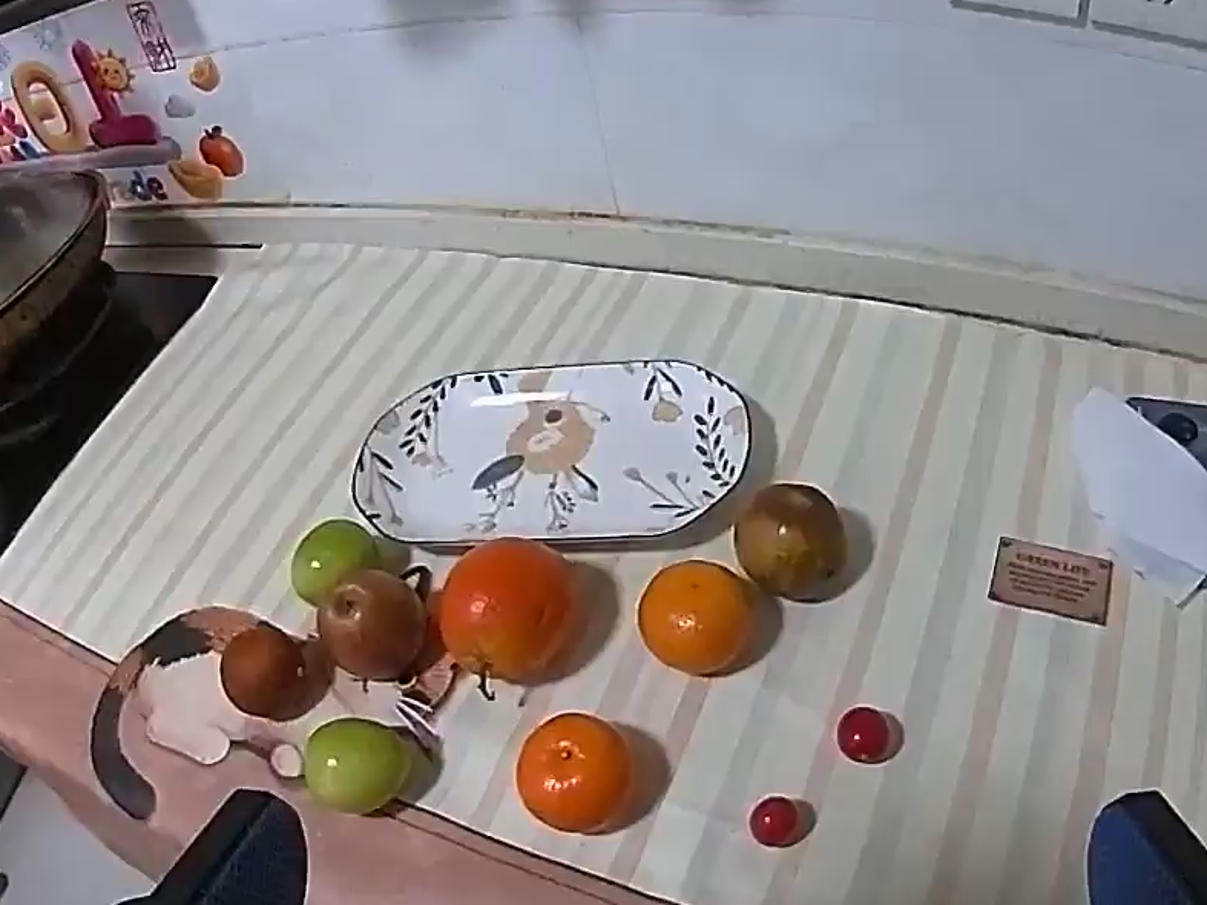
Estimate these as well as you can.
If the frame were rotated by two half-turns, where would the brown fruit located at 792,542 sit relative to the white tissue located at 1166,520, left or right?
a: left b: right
a
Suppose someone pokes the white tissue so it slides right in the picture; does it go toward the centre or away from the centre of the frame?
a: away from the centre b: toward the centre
a
